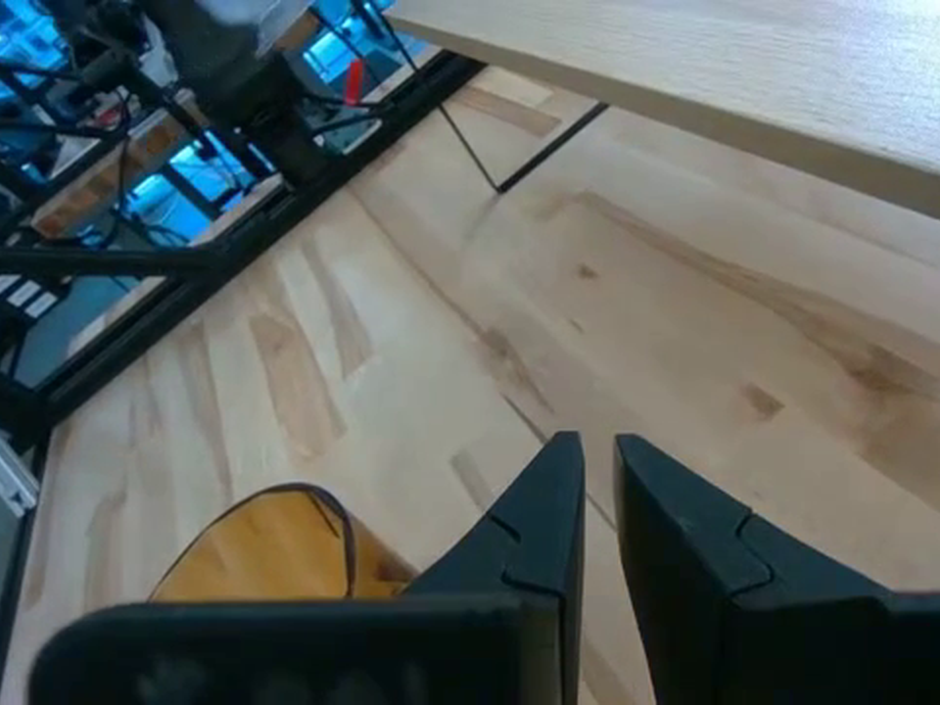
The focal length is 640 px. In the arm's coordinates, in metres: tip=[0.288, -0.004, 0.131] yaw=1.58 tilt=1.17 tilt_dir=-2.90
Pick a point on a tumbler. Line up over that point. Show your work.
Tumbler: at (273, 553)
Spot straight below the gripper: (804, 685)
Error right in the picture ≈ -0.139 m
Error up in the picture ≈ 0.033 m
Picture right, in the arm's axes = (cos(yaw), sin(yaw)) = (cos(1.58), sin(1.58)) = (-0.009, 1.000)
Picture up, in the arm's axes = (-sin(yaw), cos(yaw)) = (-1.000, -0.009)
Move = error right × picture right + error up × picture up = -0.139 × (-0.009, 1.000) + 0.033 × (-1.000, -0.009) = (-0.032, -0.139) m
Target = tip + move = (0.288, -0.004) + (-0.032, -0.139) = (0.256, -0.143) m
Distance to move = √((-0.032)² + (-0.139)²) = 0.143 m
Lined up already (within 0.02 m)? 0.143 ≥ 0.02, so no
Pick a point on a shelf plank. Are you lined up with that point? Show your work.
Shelf plank: at (811, 79)
Spot straight below the gripper: (804, 685)
Error right in the picture ≈ 0.057 m
Error up in the picture ≈ 0.084 m
Picture right, in the arm's axes = (cos(yaw), sin(yaw)) = (cos(1.58), sin(1.58)) = (-0.009, 1.000)
Picture up, in the arm's axes = (-sin(yaw), cos(yaw)) = (-1.000, -0.009)
Move = error right × picture right + error up × picture up = 0.057 × (-0.009, 1.000) + 0.084 × (-1.000, -0.009) = (-0.085, 0.056) m
Target = tip + move = (0.288, -0.004) + (-0.085, 0.056) = (0.203, 0.052) m
Distance to move = √((-0.085)² + 0.056²) = 0.102 m
Lined up (within 0.02 m)? 0.102 ≥ 0.02, so no
